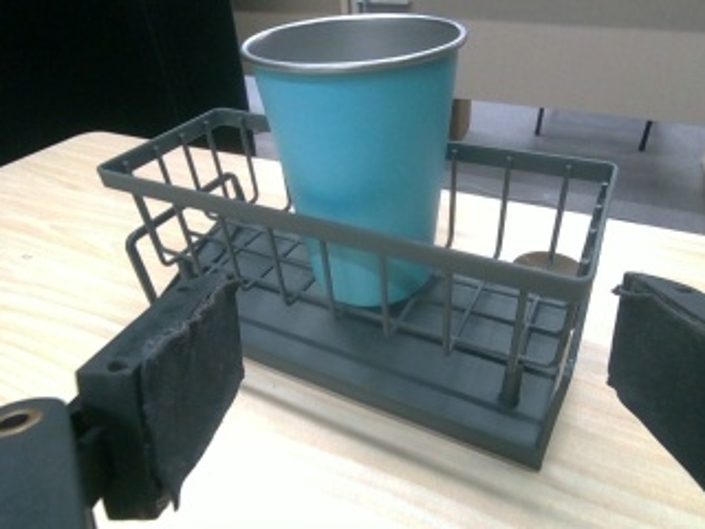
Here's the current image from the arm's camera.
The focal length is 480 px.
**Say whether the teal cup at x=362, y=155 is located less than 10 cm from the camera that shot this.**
Nope

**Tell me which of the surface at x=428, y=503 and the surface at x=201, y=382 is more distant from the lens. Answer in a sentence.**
It's the surface at x=428, y=503.

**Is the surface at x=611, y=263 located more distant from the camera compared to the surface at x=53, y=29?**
Nope

